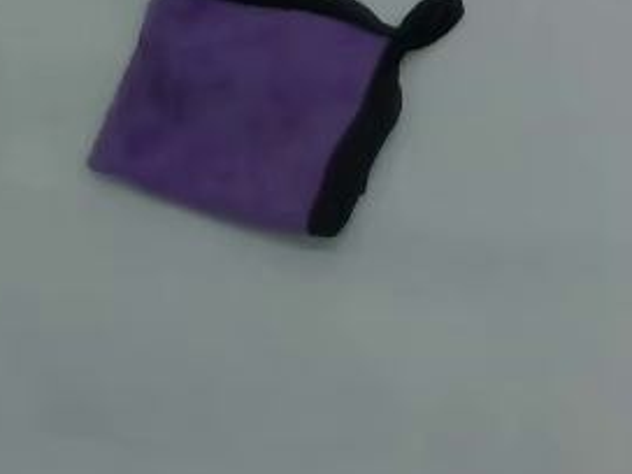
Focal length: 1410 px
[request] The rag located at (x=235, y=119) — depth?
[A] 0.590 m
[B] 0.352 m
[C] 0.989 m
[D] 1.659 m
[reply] A
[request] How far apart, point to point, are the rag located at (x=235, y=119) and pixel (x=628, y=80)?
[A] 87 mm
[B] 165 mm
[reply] B
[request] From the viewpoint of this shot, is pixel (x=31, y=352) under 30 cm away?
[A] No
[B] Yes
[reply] A
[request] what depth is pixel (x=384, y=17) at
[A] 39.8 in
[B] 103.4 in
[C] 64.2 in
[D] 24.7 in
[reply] D
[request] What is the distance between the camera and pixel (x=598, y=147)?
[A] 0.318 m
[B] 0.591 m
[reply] B
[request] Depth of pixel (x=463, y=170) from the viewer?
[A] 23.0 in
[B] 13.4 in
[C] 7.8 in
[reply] A
